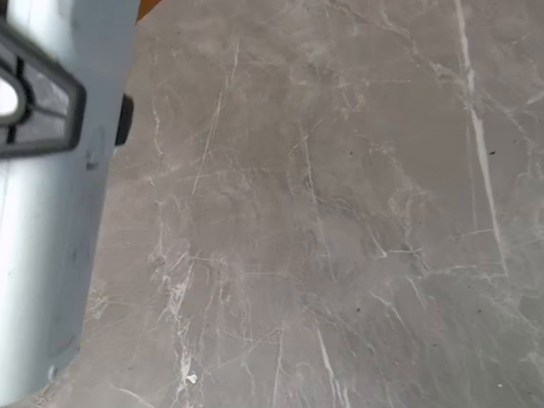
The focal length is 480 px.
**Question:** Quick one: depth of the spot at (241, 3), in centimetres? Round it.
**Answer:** About 56 cm.

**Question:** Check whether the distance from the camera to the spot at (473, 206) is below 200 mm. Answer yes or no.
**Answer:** No.

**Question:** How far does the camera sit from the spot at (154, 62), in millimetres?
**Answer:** About 550 mm.

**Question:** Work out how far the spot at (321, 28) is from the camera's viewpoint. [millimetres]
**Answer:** About 501 mm.

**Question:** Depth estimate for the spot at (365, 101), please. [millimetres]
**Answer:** About 428 mm.

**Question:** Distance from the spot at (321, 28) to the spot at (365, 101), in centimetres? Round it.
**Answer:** About 11 cm.

